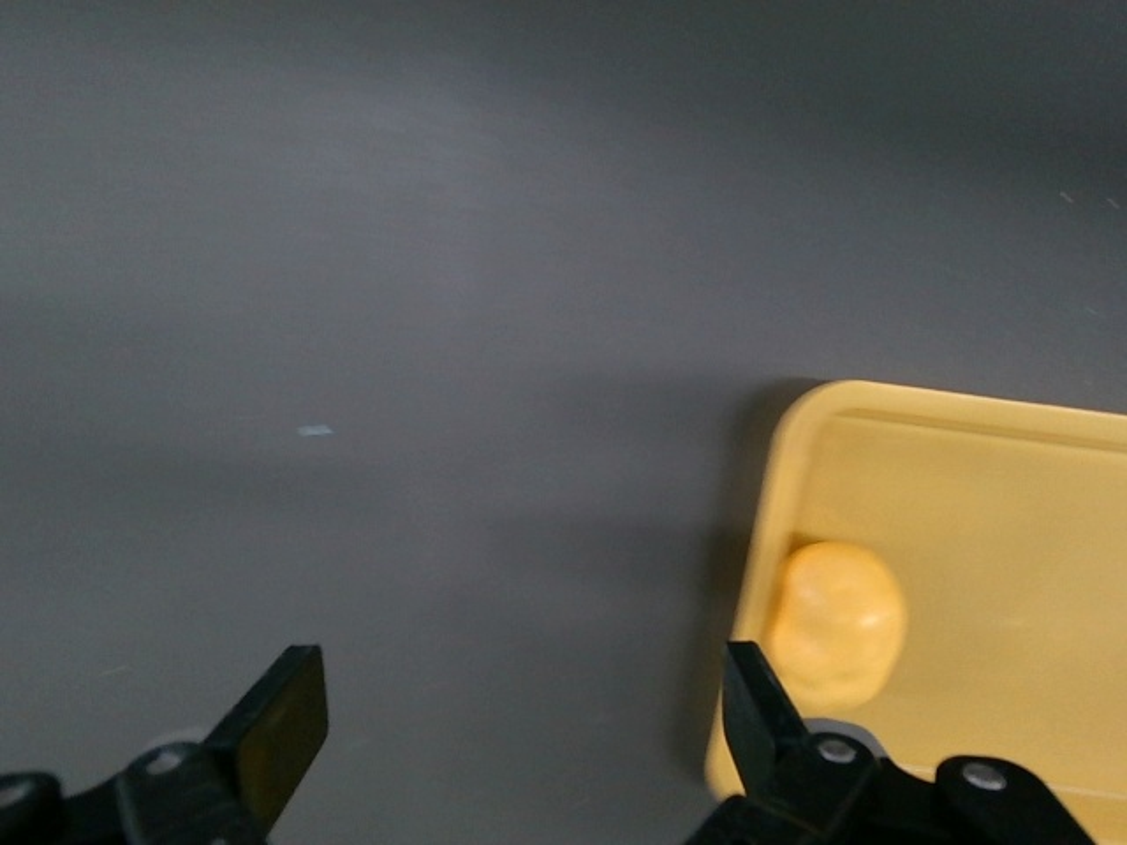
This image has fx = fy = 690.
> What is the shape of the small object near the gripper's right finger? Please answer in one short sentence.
It is a rounded, slightly irregular lump.
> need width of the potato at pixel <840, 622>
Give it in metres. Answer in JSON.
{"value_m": 0.070}
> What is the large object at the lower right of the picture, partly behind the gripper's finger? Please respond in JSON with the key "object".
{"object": "yellow tray"}
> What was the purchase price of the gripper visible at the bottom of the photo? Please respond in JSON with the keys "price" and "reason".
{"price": null, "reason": "The price cannot be determined from the photo."}
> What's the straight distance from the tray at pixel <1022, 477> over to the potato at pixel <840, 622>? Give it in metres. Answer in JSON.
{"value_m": 0.133}
